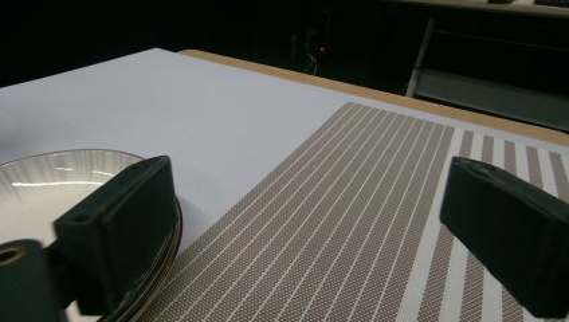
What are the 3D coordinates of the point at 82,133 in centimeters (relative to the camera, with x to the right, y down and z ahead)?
(-24.9, -3.4, 35.7)

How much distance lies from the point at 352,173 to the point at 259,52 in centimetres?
154.4

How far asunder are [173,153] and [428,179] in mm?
273

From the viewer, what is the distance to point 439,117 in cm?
40.8

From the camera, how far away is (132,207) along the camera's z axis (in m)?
0.070

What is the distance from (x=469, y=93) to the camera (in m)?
1.476

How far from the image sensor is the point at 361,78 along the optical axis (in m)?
1.718

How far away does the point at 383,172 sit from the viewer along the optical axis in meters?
0.303

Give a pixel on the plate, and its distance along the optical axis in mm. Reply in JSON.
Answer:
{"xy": [61, 181], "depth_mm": 247}

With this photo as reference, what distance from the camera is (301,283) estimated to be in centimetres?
20.0

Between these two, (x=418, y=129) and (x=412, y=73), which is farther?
(x=412, y=73)

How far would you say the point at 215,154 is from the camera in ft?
1.072

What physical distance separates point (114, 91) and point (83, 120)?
9.4cm

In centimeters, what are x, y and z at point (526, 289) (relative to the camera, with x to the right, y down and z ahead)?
(5.5, 2.9, 6.5)

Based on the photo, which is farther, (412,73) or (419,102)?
(412,73)

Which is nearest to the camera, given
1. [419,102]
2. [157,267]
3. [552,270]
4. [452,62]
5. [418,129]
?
[552,270]

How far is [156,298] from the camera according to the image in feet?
0.627

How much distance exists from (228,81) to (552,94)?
59.67 inches
